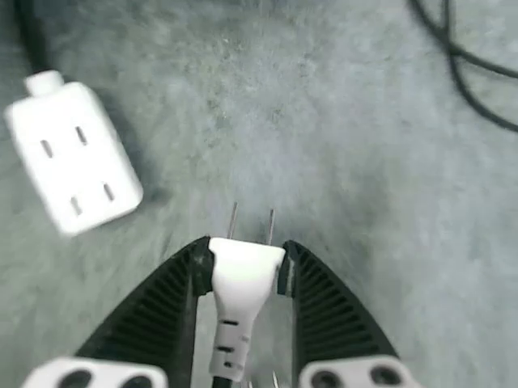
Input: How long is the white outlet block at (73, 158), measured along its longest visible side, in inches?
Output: 2.4 in
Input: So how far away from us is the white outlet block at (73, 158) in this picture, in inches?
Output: 5.4 in
